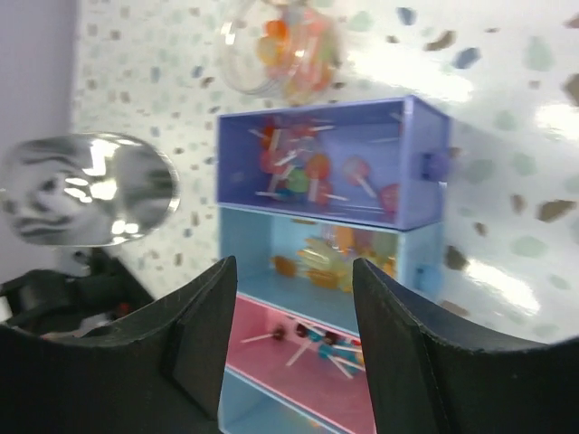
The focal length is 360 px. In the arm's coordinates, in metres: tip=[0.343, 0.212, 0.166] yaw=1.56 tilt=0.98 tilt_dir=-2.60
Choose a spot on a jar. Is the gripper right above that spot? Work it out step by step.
Jar: at (278, 47)
Spot straight below the gripper: (420, 230)
Gap right in the image ≈ -0.114 m
Gap up in the image ≈ 0.152 m
Image right, in the arm's axes = (cos(yaw), sin(yaw)) = (cos(1.56), sin(1.56)) = (0.011, 1.000)
Image up, in the arm's axes = (-sin(yaw), cos(yaw)) = (-1.000, 0.011)
Move = gap right * image right + gap up * image up = -0.114 * (0.011, 1.000) + 0.152 * (-1.000, 0.011) = (-0.153, -0.112) m
Goal = tip + move = (0.343, 0.212) + (-0.153, -0.112) = (0.190, 0.100) m
Distance to move = sqrt((-0.153)^2 + (-0.112)^2) = 0.190 m
Lined up (within 0.02 m)? 0.190 >= 0.02, so no
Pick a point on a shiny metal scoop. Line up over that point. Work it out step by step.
Shiny metal scoop: at (91, 189)
Spot straight below the gripper: (420, 230)
Gap right in the image ≈ -0.103 m
Gap up in the image ≈ 0.032 m
Image right, in the arm's axes = (cos(yaw), sin(yaw)) = (cos(1.56), sin(1.56)) = (0.011, 1.000)
Image up, in the arm's axes = (-sin(yaw), cos(yaw)) = (-1.000, 0.011)
Move = gap right * image right + gap up * image up = -0.103 * (0.011, 1.000) + 0.032 * (-1.000, 0.011) = (-0.033, -0.103) m
Goal = tip + move = (0.343, 0.212) + (-0.033, -0.103) = (0.310, 0.109) m
Distance to move = sqrt((-0.033)^2 + (-0.103)^2) = 0.108 m
Lined up before moving (within 0.02 m)? 0.108 >= 0.02, so no
